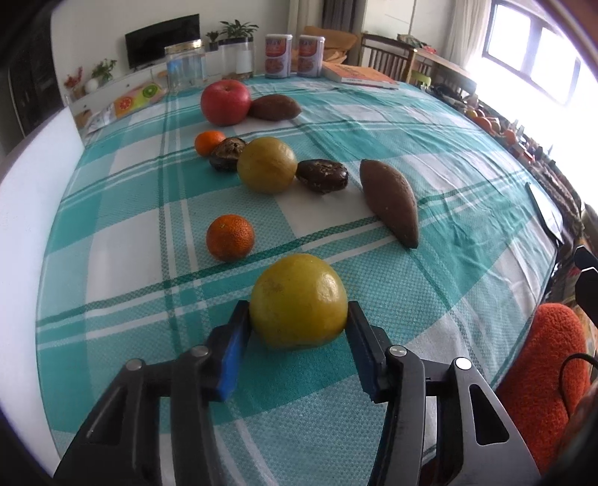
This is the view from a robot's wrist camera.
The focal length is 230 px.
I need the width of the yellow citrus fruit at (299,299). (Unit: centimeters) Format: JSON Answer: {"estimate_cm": 4.7}
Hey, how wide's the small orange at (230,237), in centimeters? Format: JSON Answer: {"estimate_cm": 3.2}
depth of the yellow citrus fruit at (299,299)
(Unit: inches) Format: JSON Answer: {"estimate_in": 3.8}
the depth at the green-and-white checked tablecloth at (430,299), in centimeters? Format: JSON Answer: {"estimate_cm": 14.2}
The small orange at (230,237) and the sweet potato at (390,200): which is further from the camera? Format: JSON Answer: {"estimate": "sweet potato"}
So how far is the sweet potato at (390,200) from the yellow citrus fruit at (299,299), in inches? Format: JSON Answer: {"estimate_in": 4.6}
